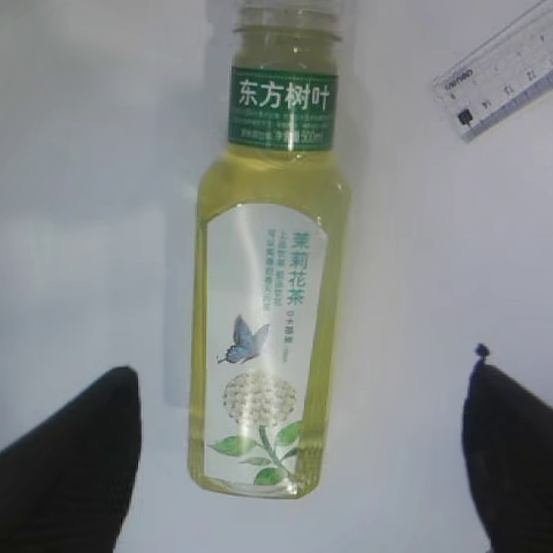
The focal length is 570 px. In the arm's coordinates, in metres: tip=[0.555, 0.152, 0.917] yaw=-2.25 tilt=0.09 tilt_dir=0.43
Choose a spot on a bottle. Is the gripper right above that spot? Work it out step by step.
Bottle: at (274, 198)
Going straight down, the gripper lands at: (318, 263)
Offset right in the picture ≈ -0.017 m
Offset up in the picture ≈ 0.024 m
Picture right, in the arm's axes = (cos(yaw), sin(yaw)) = (cos(-2.25), sin(-2.25)) = (-0.628, -0.778)
Picture up, in the arm's axes = (-sin(yaw), cos(yaw)) = (0.778, -0.628)
Move = offset right × picture right + offset up × picture up = -0.017 × (-0.628, -0.778) + 0.024 × (0.778, -0.628) = (0.029, -0.002) m
New position = tip + move = (0.555, 0.152) + (0.029, -0.002) = (0.584, 0.150) m
Length of the move = √(0.029² + (-0.002)²) = 0.029 m
Lined up (within 0.02 m)? 0.029 ≥ 0.02, so no
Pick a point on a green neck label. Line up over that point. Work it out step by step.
Green neck label: at (282, 110)
Going straight down, the gripper lands at: (318, 263)
Offset right in the picture ≈ -0.015 m
Offset up in the picture ≈ 0.054 m
Picture right, in the arm's axes = (cos(yaw), sin(yaw)) = (cos(-2.25), sin(-2.25)) = (-0.628, -0.778)
Picture up, in the arm's axes = (-sin(yaw), cos(yaw)) = (0.778, -0.628)
Move = offset right × picture right + offset up × picture up = -0.015 × (-0.628, -0.778) + 0.054 × (0.778, -0.628) = (0.051, -0.022) m
New position = tip + move = (0.555, 0.152) + (0.051, -0.022) = (0.606, 0.130) m
Length of the move = √(0.051² + (-0.022)²) = 0.056 m
Lined up already (within 0.02 m)? 0.056 ≥ 0.02, so no
